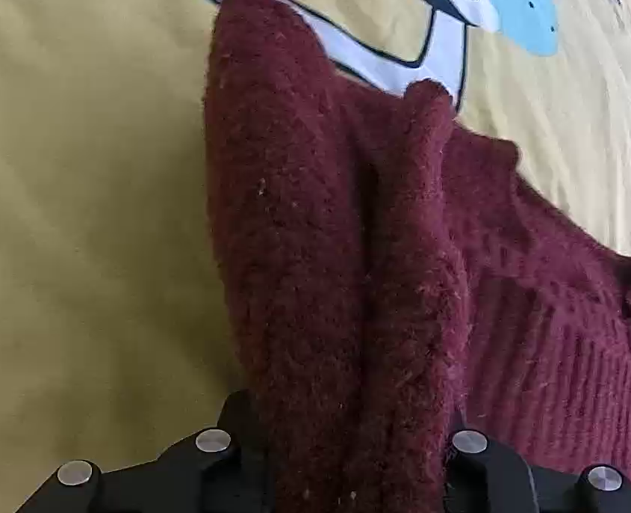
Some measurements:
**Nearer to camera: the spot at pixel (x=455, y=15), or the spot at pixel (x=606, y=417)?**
The spot at pixel (x=606, y=417)

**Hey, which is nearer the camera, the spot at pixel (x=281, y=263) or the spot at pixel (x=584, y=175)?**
The spot at pixel (x=281, y=263)

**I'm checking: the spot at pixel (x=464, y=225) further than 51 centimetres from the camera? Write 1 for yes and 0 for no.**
0

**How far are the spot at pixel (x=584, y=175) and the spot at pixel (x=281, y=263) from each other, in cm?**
Approx. 34.1 centimetres

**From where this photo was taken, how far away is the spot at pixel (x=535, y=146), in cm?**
Approx. 30.4 centimetres

